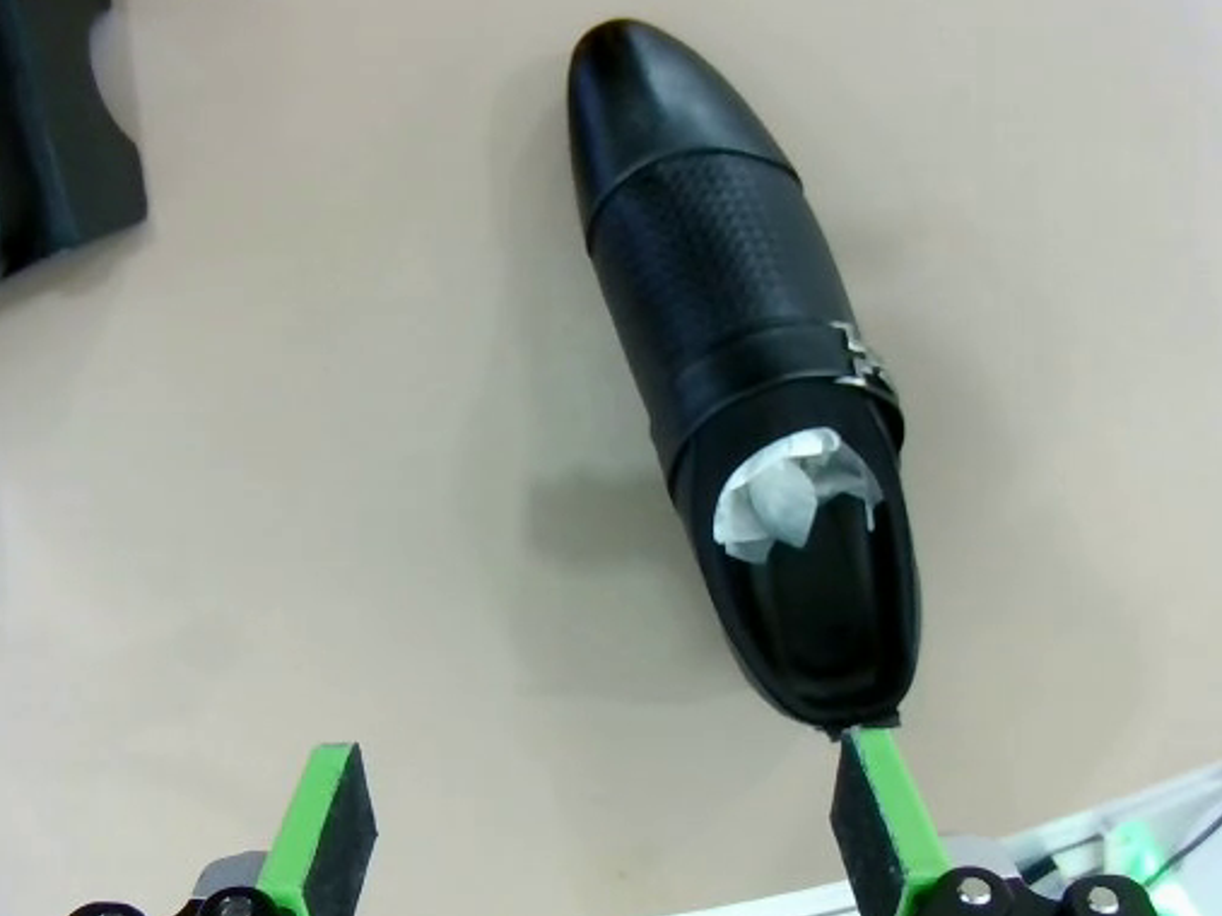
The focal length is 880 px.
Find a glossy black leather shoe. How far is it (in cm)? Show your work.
Pixel: (721, 285)
Opposite edges: (646, 406), (858, 334)
Apparent size = √((858 − 646)² + (406 − 334)²) = 224 px
Real size ≈ 7.6 cm
Depth = focal length × real size / apparent size = 880 × 7.6 / 224 = 29.9 cm
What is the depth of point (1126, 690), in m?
0.355
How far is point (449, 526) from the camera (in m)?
0.370
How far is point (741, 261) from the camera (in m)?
0.283
